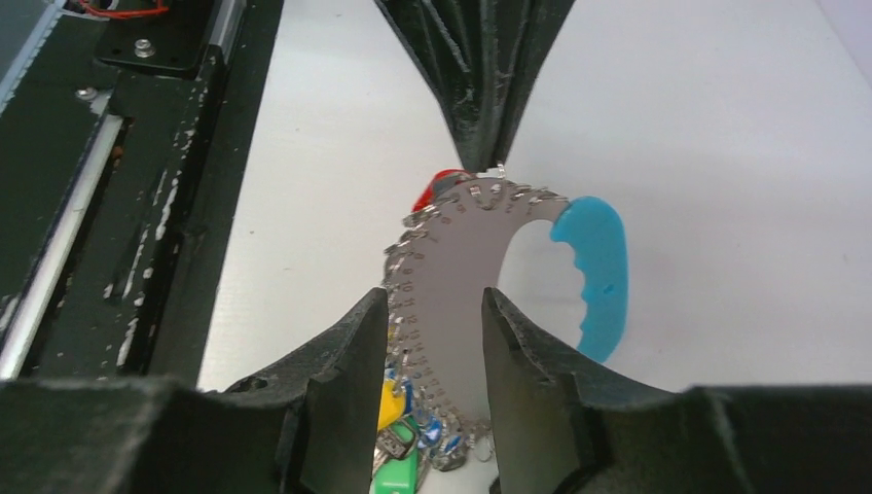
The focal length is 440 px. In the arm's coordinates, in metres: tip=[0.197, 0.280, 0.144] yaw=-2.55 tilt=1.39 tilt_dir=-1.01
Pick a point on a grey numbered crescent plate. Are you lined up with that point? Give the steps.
Grey numbered crescent plate: at (452, 278)
Going straight down, the gripper lands at: (412, 347)
Gap right in the picture ~ 0.013 m
Gap up in the picture ~ 0.024 m
Picture right, in the arm's axes = (cos(yaw), sin(yaw)) = (cos(-2.55), sin(-2.55)) = (-0.830, -0.558)
Picture up, in the arm's axes = (-sin(yaw), cos(yaw)) = (0.558, -0.830)
Move = gap right * picture right + gap up * picture up = 0.013 * (-0.830, -0.558) + 0.024 * (0.558, -0.830) = (0.003, -0.027) m
Goal = tip + move = (0.197, 0.280) + (0.003, -0.027) = (0.200, 0.253) m
Length of the move = sqrt(0.003**2 + (-0.027)**2) = 0.027 m
Lined up (within 0.02 m)? 0.027 >= 0.02, so no
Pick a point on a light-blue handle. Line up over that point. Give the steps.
Light-blue handle: at (596, 268)
Going straight down, the gripper lands at: (412, 347)
Gap right in the picture ~ 0.085 m
Gap up in the picture ~ 0.035 m
Picture right, in the arm's axes = (cos(yaw), sin(yaw)) = (cos(-2.55), sin(-2.55)) = (-0.830, -0.558)
Picture up, in the arm's axes = (-sin(yaw), cos(yaw)) = (0.558, -0.830)
Move = gap right * picture right + gap up * picture up = 0.085 * (-0.830, -0.558) + 0.035 * (0.558, -0.830) = (-0.051, -0.076) m
Goal = tip + move = (0.197, 0.280) + (-0.051, -0.076) = (0.146, 0.204) m
Length of the move = sqrt((-0.051)**2 + (-0.076)**2) = 0.092 m
Already lined up (within 0.02 m)? 0.092 >= 0.02, so no
